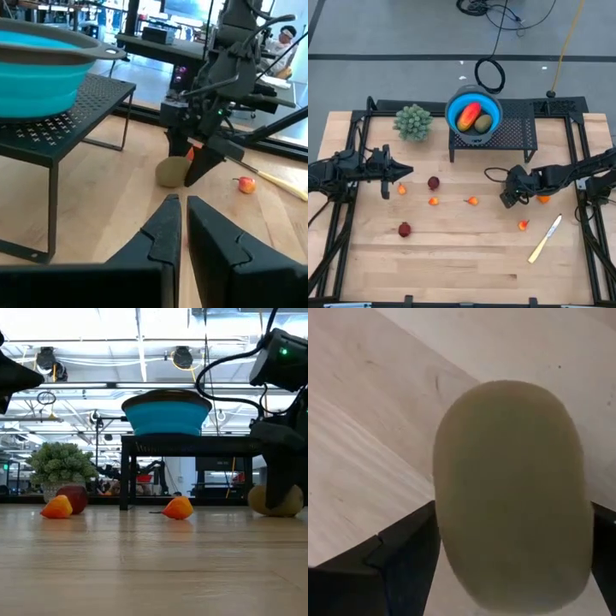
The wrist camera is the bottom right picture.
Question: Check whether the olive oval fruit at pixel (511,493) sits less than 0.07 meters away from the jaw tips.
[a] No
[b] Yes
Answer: b

